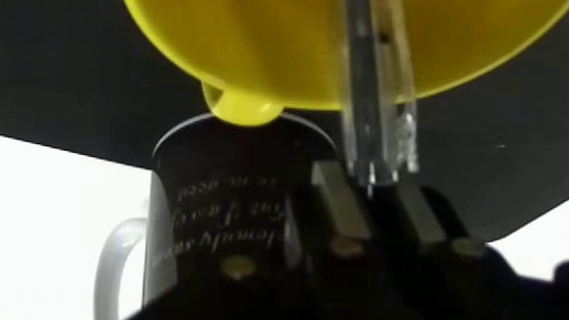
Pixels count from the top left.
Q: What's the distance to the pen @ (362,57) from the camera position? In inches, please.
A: Around 5.9in.
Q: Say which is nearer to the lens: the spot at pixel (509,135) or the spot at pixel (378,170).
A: The spot at pixel (378,170).
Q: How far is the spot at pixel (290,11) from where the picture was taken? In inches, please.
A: Around 6.8in.
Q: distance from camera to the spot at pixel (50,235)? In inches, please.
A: Around 16.7in.
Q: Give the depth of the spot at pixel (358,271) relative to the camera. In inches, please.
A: Around 4.8in.
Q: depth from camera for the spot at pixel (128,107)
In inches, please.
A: Around 12.9in.
